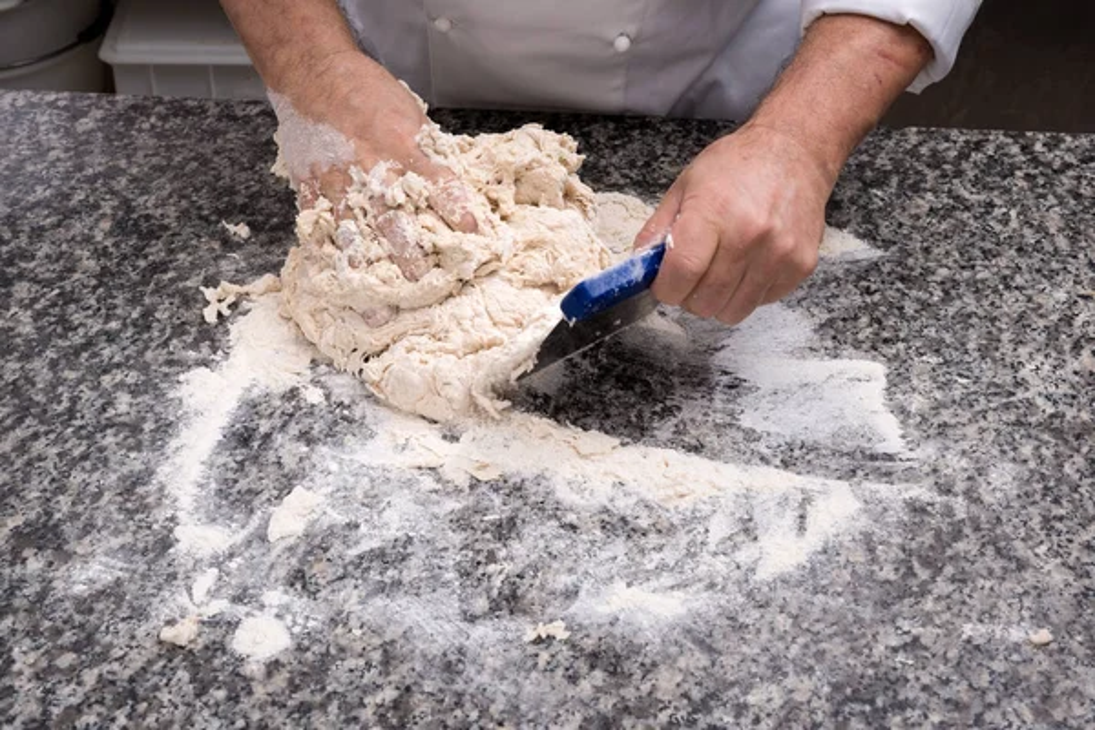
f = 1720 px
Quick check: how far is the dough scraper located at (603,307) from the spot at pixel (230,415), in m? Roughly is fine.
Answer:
0.3 m
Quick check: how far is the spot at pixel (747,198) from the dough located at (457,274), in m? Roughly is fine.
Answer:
0.2 m
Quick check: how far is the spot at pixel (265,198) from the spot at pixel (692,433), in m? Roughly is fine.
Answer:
0.4 m
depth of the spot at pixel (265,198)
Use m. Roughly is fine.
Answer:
1.4 m
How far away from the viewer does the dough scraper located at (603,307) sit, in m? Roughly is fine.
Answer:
1.2 m
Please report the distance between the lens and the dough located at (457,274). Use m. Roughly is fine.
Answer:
1.3 m
